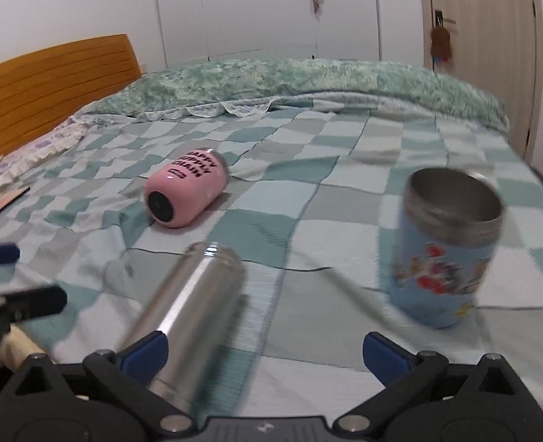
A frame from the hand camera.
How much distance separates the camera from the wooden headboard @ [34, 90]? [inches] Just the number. 46.7
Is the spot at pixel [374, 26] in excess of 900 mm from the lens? yes
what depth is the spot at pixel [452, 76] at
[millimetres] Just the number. 1656
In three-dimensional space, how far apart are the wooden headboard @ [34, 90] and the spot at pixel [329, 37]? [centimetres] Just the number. 190.0
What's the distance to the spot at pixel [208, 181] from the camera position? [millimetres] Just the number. 408
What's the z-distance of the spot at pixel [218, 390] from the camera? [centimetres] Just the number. 19.0
